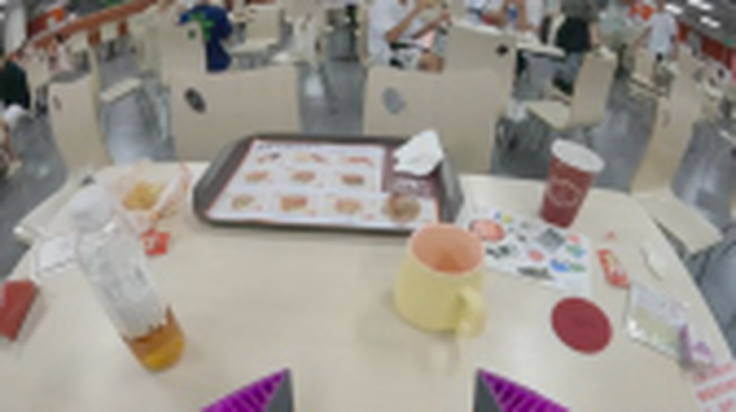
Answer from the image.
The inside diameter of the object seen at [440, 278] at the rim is 8.0 centimeters.
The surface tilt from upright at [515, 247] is 89 degrees.
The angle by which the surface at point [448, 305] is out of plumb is 5 degrees.
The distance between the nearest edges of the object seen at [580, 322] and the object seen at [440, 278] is 11.4 centimeters.
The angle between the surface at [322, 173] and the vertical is 89 degrees.
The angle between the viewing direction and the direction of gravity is 55 degrees.
